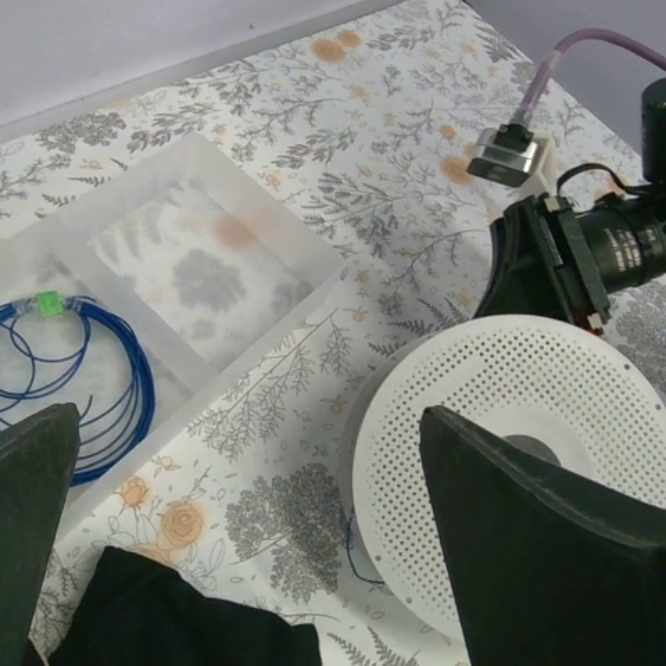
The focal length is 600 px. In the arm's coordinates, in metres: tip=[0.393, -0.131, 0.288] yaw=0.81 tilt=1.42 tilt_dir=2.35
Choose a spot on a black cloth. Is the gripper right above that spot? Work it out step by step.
Black cloth: pixel (146, 620)
Spot straight below the gripper: (171, 582)
Gap right in the picture ≈ -0.013 m
Gap up in the picture ≈ -0.022 m
Picture right, in the arm's axes = (cos(yaw), sin(yaw)) = (cos(0.81), sin(0.81)) = (0.689, 0.724)
Picture up, in the arm's axes = (-sin(yaw), cos(yaw)) = (-0.724, 0.689)
Move = gap right × picture right + gap up × picture up = -0.013 × (0.689, 0.724) + (-0.022) × (-0.724, 0.689) = (0.007, -0.025) m
Goal = tip + move = (0.393, -0.131) + (0.007, -0.025) = (0.400, -0.156) m
Distance to move = √(0.007² + (-0.025)²) = 0.026 m
Lined up (within 0.02 m)? 0.026 ≥ 0.02, so no
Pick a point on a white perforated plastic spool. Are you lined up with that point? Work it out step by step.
White perforated plastic spool: pixel (518, 371)
Spot straight below the gripper: (171, 582)
Gap right in the picture ≈ 0.194 m
Gap up in the picture ≈ 0.109 m
Picture right, in the arm's axes = (cos(yaw), sin(yaw)) = (cos(0.81), sin(0.81)) = (0.689, 0.724)
Picture up, in the arm's axes = (-sin(yaw), cos(yaw)) = (-0.724, 0.689)
Move = gap right × picture right + gap up × picture up = 0.194 × (0.689, 0.724) + 0.109 × (-0.724, 0.689) = (0.055, 0.216) m
Goal = tip + move = (0.393, -0.131) + (0.055, 0.216) = (0.448, 0.085) m
Distance to move = √(0.055² + 0.216²) = 0.223 m
Lined up (within 0.02 m)? 0.223 ≥ 0.02, so no
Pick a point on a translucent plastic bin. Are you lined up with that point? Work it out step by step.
Translucent plastic bin: pixel (175, 243)
Spot straight below the gripper: (171, 582)
Gap right in the picture ≈ -0.015 m
Gap up in the picture ≈ 0.268 m
Picture right, in the arm's axes = (cos(yaw), sin(yaw)) = (cos(0.81), sin(0.81)) = (0.689, 0.724)
Picture up, in the arm's axes = (-sin(yaw), cos(yaw)) = (-0.724, 0.689)
Move = gap right × picture right + gap up × picture up = -0.015 × (0.689, 0.724) + 0.268 × (-0.724, 0.689) = (-0.204, 0.174) m
Goal = tip + move = (0.393, -0.131) + (-0.204, 0.174) = (0.189, 0.043) m
Distance to move = √((-0.204)² + 0.174²) = 0.268 m
Lined up (within 0.02 m)? 0.268 ≥ 0.02, so no
